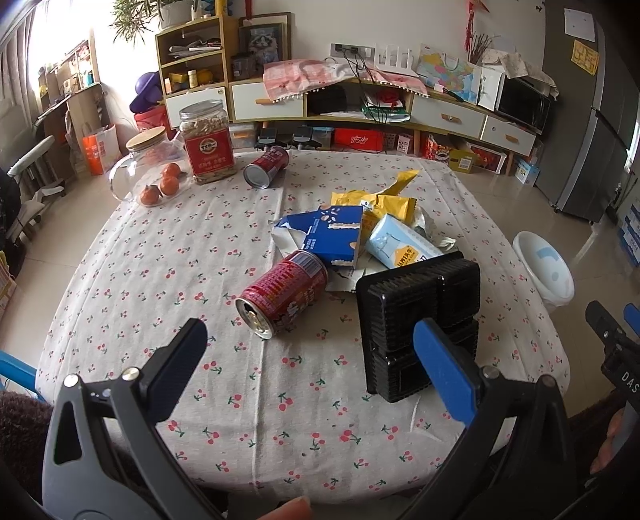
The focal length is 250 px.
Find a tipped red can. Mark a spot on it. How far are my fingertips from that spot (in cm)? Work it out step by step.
Where the fingertips would meet: at (309, 315), depth: about 13.1 cm
Tipped red can: at (284, 298), depth: about 21.3 cm
Ahead = object depth - fingertip depth = 21.3 - 13.1 = 8.2 cm
Right of the fingertips: about -2.2 cm
Down from the fingertips: about 0.7 cm
Straight-line distance = sqrt(ahead^2 + right^2 + down^2) = sqrt(8.2^2 + (-2.2)^2 + 0.7^2) = 8.5 cm
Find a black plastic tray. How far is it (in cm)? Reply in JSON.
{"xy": [416, 312], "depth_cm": 16.1}
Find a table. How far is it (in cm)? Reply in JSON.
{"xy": [132, 256], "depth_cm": 30.8}
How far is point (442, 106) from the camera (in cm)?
99.8
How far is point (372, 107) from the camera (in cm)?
108.5
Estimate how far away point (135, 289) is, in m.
0.267
